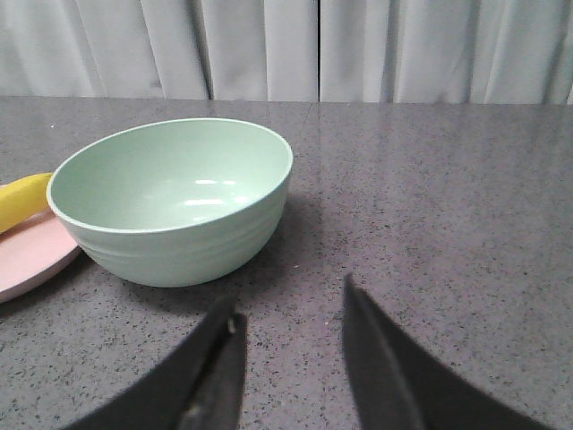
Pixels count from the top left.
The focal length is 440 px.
Which direction of camera yaw, right or left, would take the pink plate seen at (37, 248) farther from the middle of the image?
Right
If someone accidentally deleted half the image and the banana survived, which half went, right or left?
Right
